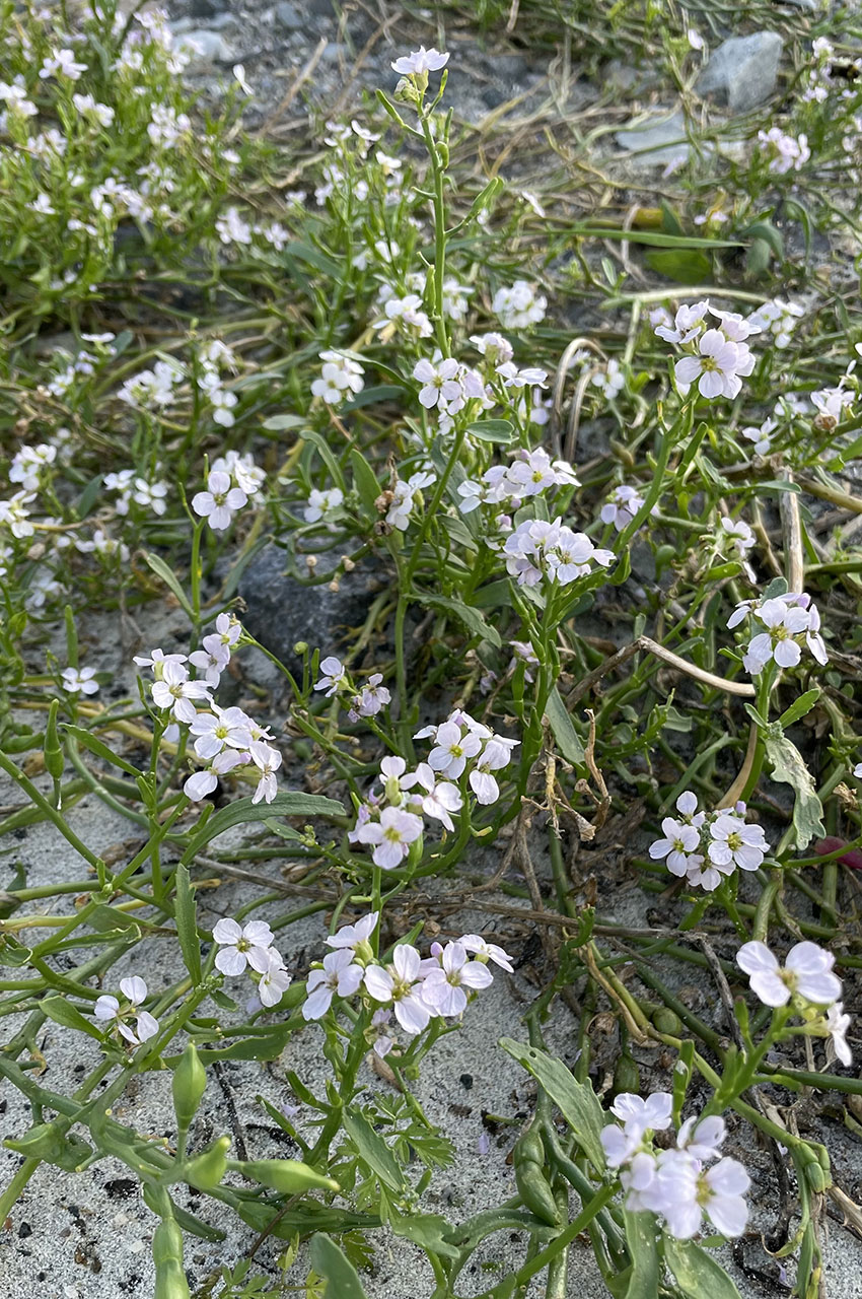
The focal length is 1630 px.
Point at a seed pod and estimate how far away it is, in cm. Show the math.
Location: (284, 1176)
Endpoints: (231, 1164), (338, 1186)
Apparent span = √((338 − 231)² + (1186 − 1164)²) = 109 px
Physical span ≈ 2.1 cm
Distance from the camera = focal length × physical span ÷ apparent span = 1630 × 2.1 ÷ 109 = 31.4 cm
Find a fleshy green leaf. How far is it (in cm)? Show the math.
Location: (261, 815)
Endpoints: (193, 834), (334, 799)
Apparent span = √((334 − 193)² + (834 − 799)²) = 145 px
Physical span ≈ 3.4 cm
Distance from the camera = focal length × physical span ÷ apparent span = 1630 × 3.4 ÷ 145 = 38.2 cm
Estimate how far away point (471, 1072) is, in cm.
41.1
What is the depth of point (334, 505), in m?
0.48
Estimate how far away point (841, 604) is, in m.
0.49
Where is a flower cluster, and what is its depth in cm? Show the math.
Location: (402, 977)
Endpoints: (308, 982), (510, 972)
Apparent span = √((510 − 308)² + (982 − 972)²) = 202 px
Physical span ≈ 4.1 cm
Distance from the camera = focal length × physical span ÷ apparent span = 1630 × 4.1 ÷ 202 = 33.1 cm
